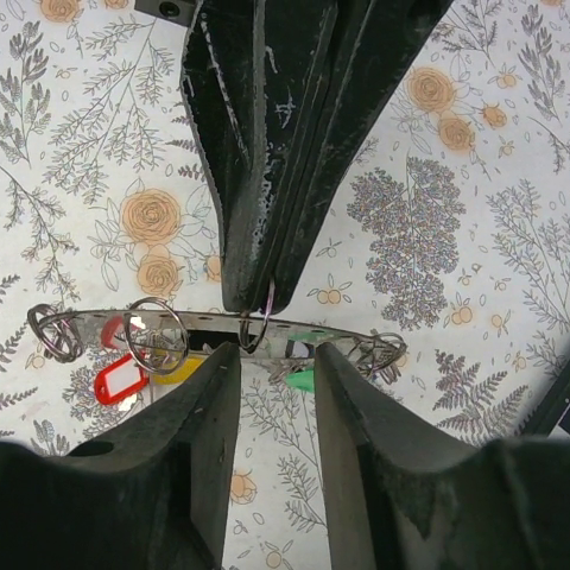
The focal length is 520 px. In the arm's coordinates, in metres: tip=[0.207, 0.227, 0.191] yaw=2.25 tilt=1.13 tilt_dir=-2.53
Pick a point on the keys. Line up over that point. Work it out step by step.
Keys: pixel (118, 382)
Spot straight below the gripper: (237, 391)
Error right in the picture ≈ -0.072 m
Error up in the picture ≈ 0.003 m
Picture right, in the arm's axes = (cos(yaw), sin(yaw)) = (cos(2.25), sin(2.25)) = (-0.628, 0.778)
Picture up, in the arm's axes = (-sin(yaw), cos(yaw)) = (-0.778, -0.628)
Move = error right · picture right + error up · picture up = -0.072 · (-0.628, 0.778) + 0.003 · (-0.778, -0.628) = (0.043, -0.058) m
Goal = tip + move = (0.207, 0.227) + (0.043, -0.058) = (0.250, 0.169) m
Length of the move = √(0.043² + (-0.058)²) = 0.072 m
Already lined up (within 0.02 m)? 0.072 ≥ 0.02, so no
